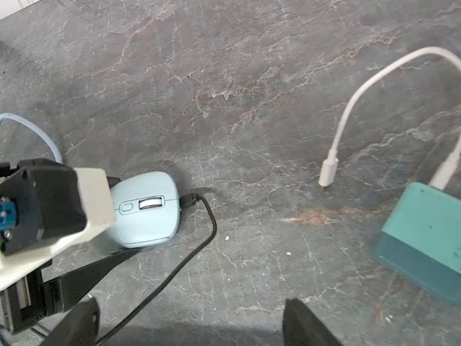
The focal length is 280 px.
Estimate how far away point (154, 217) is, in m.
0.23
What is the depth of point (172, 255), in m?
0.24
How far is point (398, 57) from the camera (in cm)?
19.8
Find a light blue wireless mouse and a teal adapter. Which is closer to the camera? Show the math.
Light blue wireless mouse: at (146, 194), depth ≈ 23.4 cm
Teal adapter: at (439, 236), depth ≈ 14.2 cm
Compare the depths: 14.2 < 23.4
Closer to the camera: teal adapter
